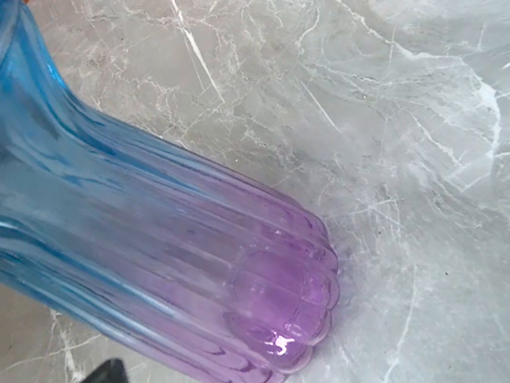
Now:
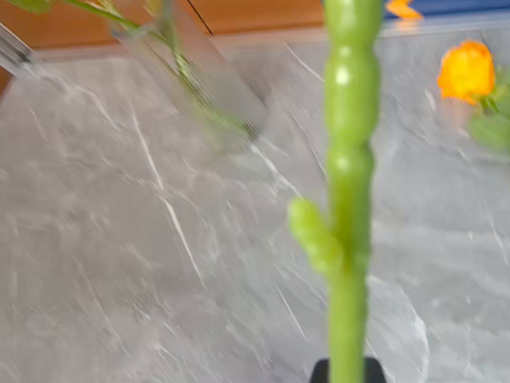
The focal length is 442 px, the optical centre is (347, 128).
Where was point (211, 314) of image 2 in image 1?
[228, 124]
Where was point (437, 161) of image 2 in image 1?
out of view
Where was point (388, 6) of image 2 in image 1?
out of view
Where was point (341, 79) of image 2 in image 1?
moved
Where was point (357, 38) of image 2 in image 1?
moved
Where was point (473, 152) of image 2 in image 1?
out of view
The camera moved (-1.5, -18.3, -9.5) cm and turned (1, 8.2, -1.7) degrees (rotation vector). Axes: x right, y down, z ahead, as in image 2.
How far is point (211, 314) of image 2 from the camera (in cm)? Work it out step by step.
In image 1: (228, 124)
Lens distortion: small, but non-square pixels can throw off triangulation
Estimated depth ≈ 46.0 cm
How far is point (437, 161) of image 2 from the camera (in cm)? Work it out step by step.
In image 1: out of view, so can't triangulate
Estimated depth ≈ 47.6 cm
